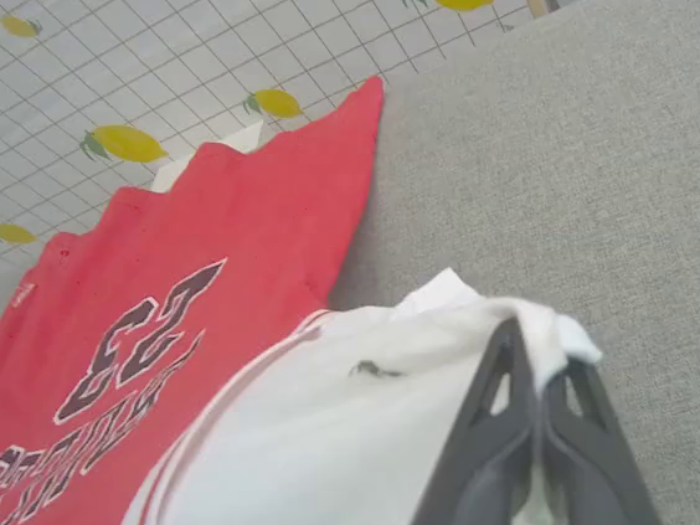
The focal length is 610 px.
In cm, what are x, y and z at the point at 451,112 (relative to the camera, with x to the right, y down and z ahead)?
(6.2, -9.2, 37.4)

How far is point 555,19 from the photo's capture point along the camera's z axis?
0.39 metres

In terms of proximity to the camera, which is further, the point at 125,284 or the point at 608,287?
the point at 125,284

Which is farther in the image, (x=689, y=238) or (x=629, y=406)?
(x=689, y=238)

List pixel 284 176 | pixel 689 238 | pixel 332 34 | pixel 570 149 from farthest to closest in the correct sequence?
1. pixel 332 34
2. pixel 284 176
3. pixel 570 149
4. pixel 689 238

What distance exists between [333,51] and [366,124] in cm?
59.2

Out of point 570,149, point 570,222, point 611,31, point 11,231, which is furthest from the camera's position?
point 11,231

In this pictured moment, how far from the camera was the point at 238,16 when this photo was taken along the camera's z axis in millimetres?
930

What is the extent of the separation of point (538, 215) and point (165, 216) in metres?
0.27

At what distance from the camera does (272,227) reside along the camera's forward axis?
0.37m

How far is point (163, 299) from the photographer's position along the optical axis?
0.38 metres

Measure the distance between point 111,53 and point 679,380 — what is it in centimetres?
97.5

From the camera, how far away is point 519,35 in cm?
39.3

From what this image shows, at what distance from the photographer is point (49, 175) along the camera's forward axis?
118.8 centimetres

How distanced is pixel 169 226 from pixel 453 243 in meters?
0.22

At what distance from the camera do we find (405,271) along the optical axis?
30.3 cm

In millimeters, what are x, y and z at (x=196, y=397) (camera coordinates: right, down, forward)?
(-61, 57, 280)

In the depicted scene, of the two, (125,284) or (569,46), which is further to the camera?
(125,284)

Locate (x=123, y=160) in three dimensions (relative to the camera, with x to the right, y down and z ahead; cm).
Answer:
(-36.1, -16.8, 114.8)

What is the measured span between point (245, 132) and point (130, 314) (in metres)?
0.70

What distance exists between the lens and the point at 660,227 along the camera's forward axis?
0.24 metres

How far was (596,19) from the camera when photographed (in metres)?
0.36

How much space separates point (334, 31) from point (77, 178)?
53.5cm
